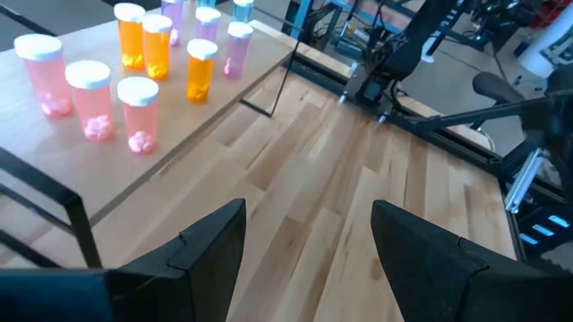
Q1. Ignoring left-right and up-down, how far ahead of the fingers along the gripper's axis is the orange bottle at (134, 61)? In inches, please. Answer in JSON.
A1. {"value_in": 9.1}

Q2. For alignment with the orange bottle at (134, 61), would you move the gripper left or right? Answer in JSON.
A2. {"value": "left"}

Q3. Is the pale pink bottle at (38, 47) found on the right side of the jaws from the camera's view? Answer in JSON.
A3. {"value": false}

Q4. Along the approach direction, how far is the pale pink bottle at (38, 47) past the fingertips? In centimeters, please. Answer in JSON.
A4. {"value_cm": 12.4}

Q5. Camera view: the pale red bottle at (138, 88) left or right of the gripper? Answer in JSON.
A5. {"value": "left"}

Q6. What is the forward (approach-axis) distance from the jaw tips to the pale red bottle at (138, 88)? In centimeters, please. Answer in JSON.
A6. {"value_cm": 11.7}

